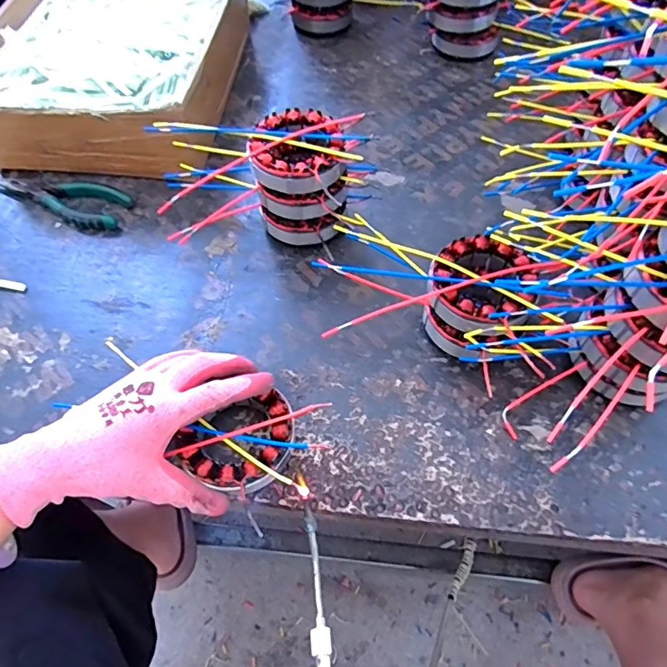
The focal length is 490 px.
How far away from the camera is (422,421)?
398 mm

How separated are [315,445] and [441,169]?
344 millimetres

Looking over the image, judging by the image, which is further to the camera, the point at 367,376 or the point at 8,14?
the point at 8,14

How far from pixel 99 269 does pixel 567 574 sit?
0.688m

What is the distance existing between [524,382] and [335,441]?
0.543 ft

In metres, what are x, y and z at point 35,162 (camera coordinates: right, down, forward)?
(-0.323, -0.185, 0.540)

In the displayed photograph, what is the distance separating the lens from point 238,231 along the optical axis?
0.506 m

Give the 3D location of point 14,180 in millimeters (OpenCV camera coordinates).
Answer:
(-342, -164, 534)

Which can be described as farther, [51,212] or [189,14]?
[189,14]

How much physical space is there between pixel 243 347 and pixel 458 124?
0.384m

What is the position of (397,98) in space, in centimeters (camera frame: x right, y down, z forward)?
(8.0, -29.6, 62.9)

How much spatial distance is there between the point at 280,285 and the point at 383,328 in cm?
10.8

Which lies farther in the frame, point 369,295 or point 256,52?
point 256,52

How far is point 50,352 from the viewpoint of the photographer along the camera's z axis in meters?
0.436

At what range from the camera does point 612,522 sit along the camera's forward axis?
353 millimetres

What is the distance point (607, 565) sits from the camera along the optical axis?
25.25 inches

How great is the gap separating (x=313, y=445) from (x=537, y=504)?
172 millimetres

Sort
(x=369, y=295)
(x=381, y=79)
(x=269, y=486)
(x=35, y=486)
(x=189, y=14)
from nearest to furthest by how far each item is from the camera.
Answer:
(x=35, y=486), (x=269, y=486), (x=369, y=295), (x=189, y=14), (x=381, y=79)

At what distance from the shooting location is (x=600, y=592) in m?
0.627

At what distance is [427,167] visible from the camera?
1.823ft

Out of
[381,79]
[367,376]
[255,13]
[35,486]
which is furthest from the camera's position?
[255,13]

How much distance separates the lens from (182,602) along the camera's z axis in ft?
2.714

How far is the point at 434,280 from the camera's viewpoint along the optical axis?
0.399 meters
